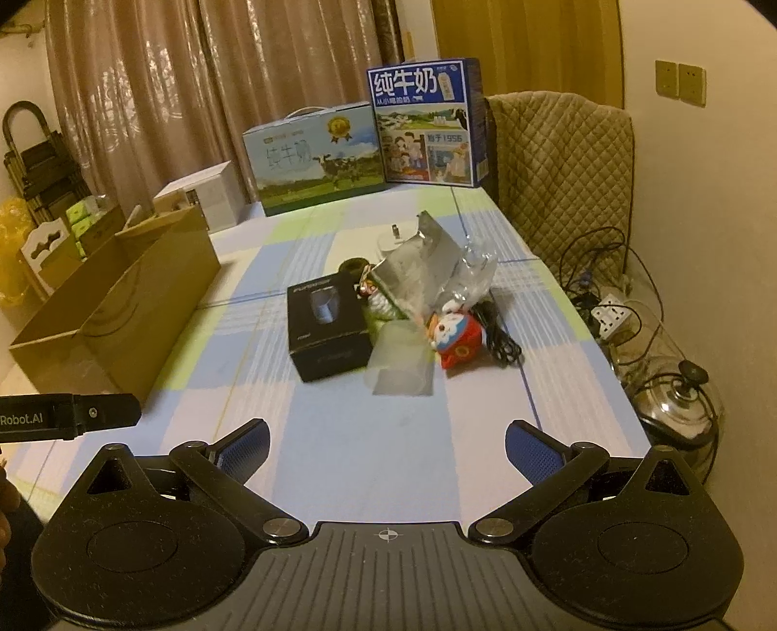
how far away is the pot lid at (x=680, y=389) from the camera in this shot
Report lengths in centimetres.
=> 42.1 cm
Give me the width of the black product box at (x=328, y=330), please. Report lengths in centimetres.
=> 7.8 cm
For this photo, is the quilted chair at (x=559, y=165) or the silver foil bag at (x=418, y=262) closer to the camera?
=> the silver foil bag
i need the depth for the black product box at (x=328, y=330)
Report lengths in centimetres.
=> 34.9 cm
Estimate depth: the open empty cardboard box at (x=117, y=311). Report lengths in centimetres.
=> 33.5 cm
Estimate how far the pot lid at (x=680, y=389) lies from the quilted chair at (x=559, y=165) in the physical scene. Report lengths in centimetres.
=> 59.5 cm
